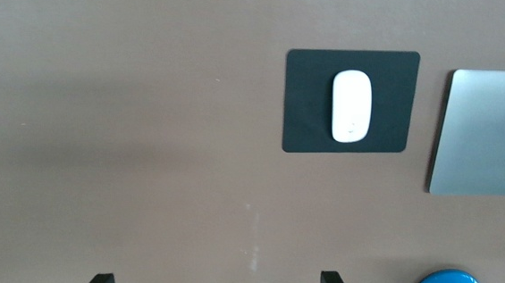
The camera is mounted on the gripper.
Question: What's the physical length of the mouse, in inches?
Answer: 4.4

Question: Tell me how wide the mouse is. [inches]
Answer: 2.3

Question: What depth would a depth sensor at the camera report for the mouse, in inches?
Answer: 20.4

